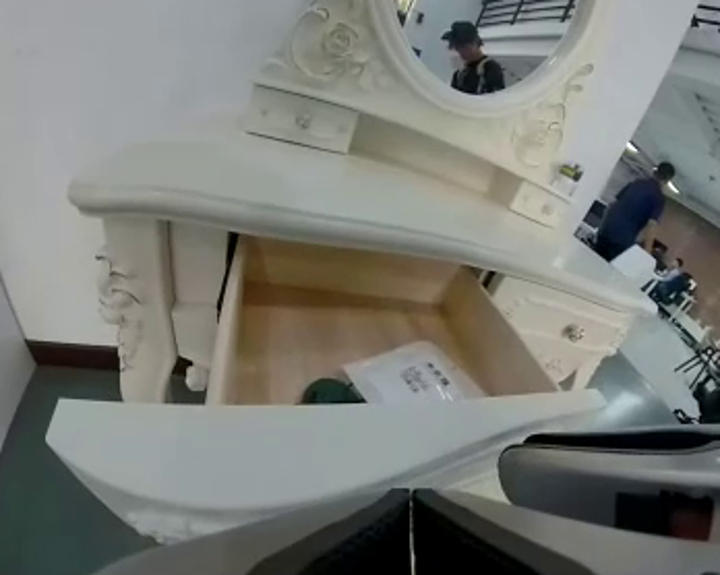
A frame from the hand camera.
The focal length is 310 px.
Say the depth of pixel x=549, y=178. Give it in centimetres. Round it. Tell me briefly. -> From the lens, pixel x=549, y=178 is about 75 centimetres away.
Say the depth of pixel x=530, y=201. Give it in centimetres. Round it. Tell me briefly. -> From the lens, pixel x=530, y=201 is about 65 centimetres away.
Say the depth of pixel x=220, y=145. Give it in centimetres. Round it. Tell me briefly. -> From the lens, pixel x=220, y=145 is about 40 centimetres away.
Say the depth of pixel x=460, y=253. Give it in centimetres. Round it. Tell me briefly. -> From the lens, pixel x=460, y=253 is about 35 centimetres away.
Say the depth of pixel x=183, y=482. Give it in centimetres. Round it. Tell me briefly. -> From the lens, pixel x=183, y=482 is about 11 centimetres away.
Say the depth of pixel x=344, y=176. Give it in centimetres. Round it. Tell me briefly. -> From the lens, pixel x=344, y=176 is about 42 centimetres away.
